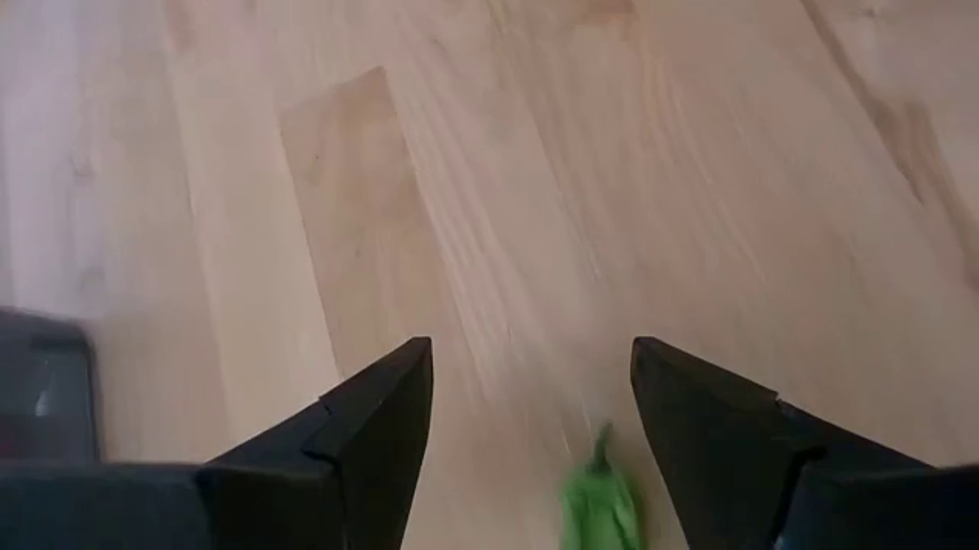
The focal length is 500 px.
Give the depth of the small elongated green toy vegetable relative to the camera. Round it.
About 14 cm.
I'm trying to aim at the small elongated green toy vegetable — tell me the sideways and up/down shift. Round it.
Right by 2 cm, down by 5 cm.
